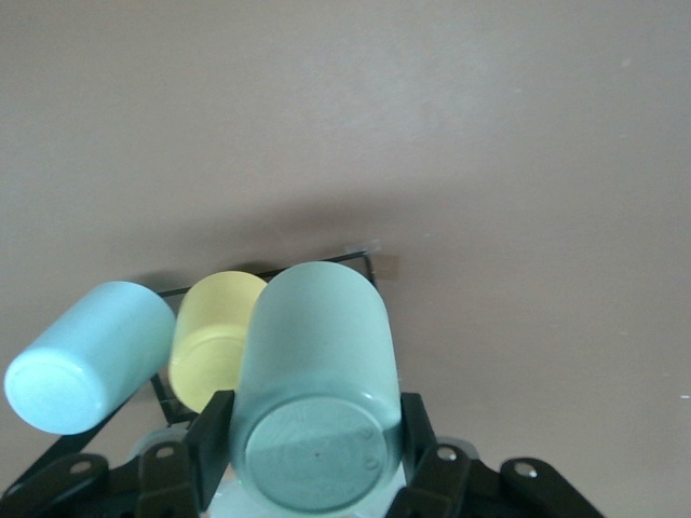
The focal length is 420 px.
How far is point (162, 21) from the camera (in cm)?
32.5
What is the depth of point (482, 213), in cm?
36.5
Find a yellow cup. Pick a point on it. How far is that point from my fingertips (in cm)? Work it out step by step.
Where the fingertips would meet: at (320, 412), depth: about 16.4 cm
Yellow cup: at (214, 312), depth: about 25.3 cm
Ahead = object depth - fingertip depth = 25.3 - 16.4 = 8.9 cm
Right of the fingertips: about -7.0 cm
Down from the fingertips: about -2.8 cm
Distance = sqrt(ahead^2 + right^2 + down^2) = sqrt(8.9^2 + (-7.0)^2 + (-2.8)^2) = 11.7 cm
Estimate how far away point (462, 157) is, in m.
0.352
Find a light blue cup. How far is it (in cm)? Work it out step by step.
Location: (111, 340)
Edge pixels: (57, 321), (126, 396)
Apparent span = sqrt((126 - 57)^2 + (396 - 321)^2) = 102 px
Physical span: about 6.1 cm
Depth = focal length * physical span / apparent span = 420 * 6.1 / 102 = 25.1 cm
